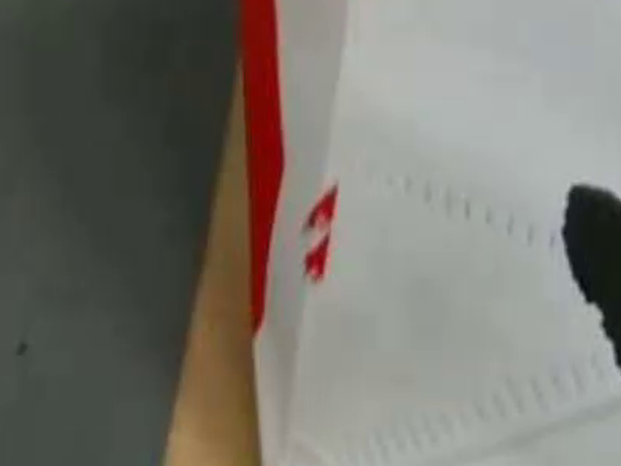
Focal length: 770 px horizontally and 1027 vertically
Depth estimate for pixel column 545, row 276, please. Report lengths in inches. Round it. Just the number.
8
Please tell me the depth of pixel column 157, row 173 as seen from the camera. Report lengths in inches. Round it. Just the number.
15
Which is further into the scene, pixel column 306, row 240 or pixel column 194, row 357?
pixel column 194, row 357
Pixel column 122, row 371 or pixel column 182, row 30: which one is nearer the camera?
pixel column 122, row 371
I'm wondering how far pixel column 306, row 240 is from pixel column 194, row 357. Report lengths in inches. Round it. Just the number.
4
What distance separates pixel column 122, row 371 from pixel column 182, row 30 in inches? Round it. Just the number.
9
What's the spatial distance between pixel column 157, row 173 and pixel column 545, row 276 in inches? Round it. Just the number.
8
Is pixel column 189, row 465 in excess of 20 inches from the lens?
No.
